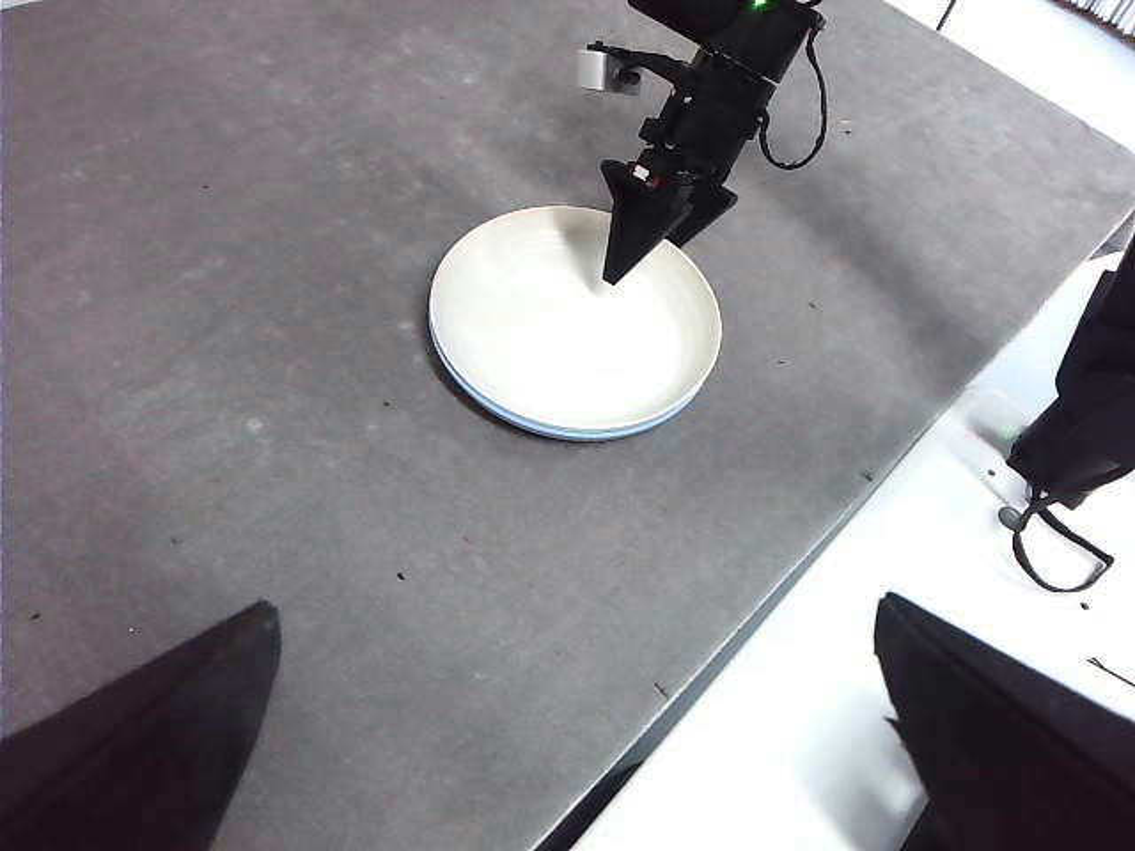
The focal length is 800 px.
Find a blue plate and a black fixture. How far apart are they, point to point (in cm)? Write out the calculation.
Blue plate: at (532, 426), depth ≈ 51.0 cm
Black fixture: at (1080, 406), depth ≈ 50.0 cm
Offset in the image plane ≈ 33.9 cm
Depth offset = 51.0 - 50.0 = 1.0 cm
Distance = √(offset in the image plane² + depth offset²) = √(33.9² + 1.0²) = 33.9 cm
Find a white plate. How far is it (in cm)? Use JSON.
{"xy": [550, 328], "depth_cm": 56.5}
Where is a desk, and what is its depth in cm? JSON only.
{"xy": [211, 266], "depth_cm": 56.1}
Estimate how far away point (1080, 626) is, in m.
0.510
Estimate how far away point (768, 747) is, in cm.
43.6
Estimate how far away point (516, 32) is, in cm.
79.8
